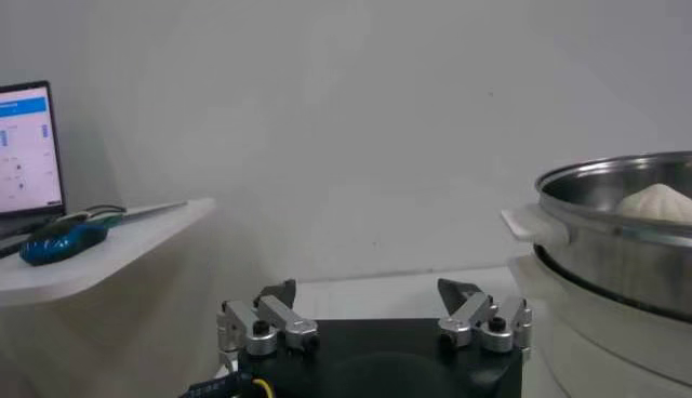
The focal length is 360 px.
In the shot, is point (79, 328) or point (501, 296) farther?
point (79, 328)

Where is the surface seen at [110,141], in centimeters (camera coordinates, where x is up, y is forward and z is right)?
(12.1, 69.4, -47.0)

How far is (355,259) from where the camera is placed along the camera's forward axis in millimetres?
714

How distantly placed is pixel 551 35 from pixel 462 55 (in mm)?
146

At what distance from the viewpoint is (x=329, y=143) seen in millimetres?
659

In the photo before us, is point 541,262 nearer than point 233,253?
Yes

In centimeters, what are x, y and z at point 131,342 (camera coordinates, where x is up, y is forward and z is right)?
(-32.3, 81.3, -50.4)

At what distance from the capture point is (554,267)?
0.35m

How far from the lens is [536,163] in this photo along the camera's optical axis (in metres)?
0.63

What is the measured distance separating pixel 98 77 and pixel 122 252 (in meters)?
0.45

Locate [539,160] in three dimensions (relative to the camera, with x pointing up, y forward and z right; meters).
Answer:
(0.075, 0.632, 0.339)

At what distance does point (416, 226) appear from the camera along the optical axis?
0.69 meters

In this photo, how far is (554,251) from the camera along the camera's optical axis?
0.34 metres

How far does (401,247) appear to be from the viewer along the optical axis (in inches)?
27.52

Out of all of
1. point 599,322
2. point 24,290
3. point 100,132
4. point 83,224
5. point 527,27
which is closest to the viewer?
point 599,322

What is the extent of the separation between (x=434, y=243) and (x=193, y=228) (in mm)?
488

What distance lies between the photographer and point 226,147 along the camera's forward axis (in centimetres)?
67.8

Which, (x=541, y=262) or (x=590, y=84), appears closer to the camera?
(x=541, y=262)

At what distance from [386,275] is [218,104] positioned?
0.46 meters

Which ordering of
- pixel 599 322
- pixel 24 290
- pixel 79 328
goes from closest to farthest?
pixel 599 322
pixel 24 290
pixel 79 328

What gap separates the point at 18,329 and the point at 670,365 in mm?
1180

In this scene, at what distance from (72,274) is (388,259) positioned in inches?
19.88

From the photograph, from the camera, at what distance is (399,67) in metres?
0.61
